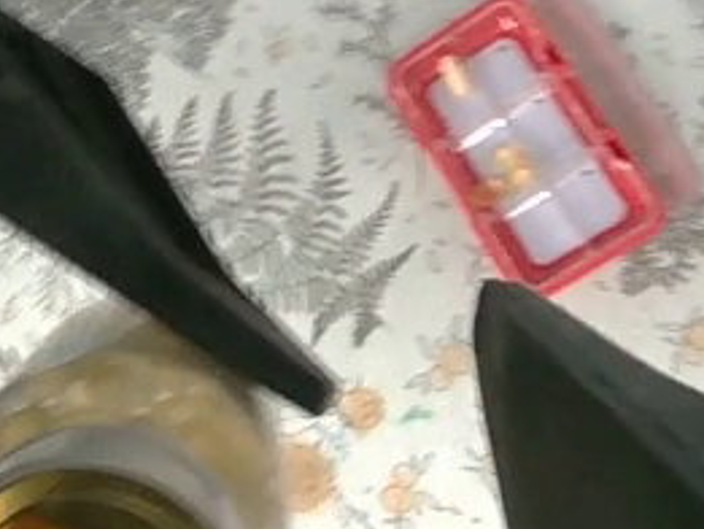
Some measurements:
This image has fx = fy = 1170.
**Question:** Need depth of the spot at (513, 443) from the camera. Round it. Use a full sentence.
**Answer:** The z-distance from the camera to the spot at (513, 443) is 13 cm.

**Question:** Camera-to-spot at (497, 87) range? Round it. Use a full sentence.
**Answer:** The distance between the lens and the spot at (497, 87) is 49 cm.

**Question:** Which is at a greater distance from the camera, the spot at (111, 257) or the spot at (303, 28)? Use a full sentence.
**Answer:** Between the spot at (111, 257) and the spot at (303, 28), the greater distance from the camera belongs to the spot at (303, 28).

